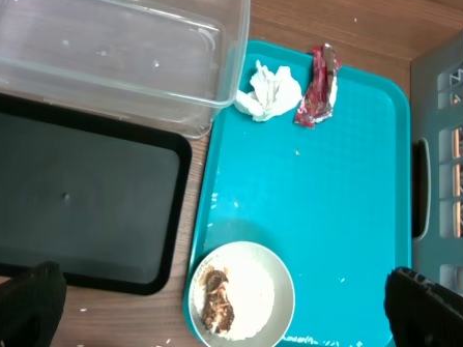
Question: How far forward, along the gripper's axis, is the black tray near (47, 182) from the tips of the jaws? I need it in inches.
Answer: Looks like 10.6 in.

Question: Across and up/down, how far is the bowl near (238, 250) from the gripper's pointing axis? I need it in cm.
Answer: To line the gripper up with the bowl near (238, 250) in its own frame, it should move 1.4 cm right and 20.6 cm down.

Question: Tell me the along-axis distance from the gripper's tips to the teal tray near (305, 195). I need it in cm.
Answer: Roughly 32.7 cm ahead of the tips.

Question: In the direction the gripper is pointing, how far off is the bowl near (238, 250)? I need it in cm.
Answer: That'd be 25.1 cm.

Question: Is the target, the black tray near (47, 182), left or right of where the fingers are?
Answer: Confirmed: left.

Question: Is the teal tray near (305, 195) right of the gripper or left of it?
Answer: Going by the photo, right.

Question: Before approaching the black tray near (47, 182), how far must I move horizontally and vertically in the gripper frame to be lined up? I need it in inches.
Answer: It's 8.3 in left and 4.8 in down in the gripper's frame.

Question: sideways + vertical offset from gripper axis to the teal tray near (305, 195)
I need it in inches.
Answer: To center the teal tray near (305, 195) on the tool axis, the gripper moves 4.2 in right and 6.8 in down.

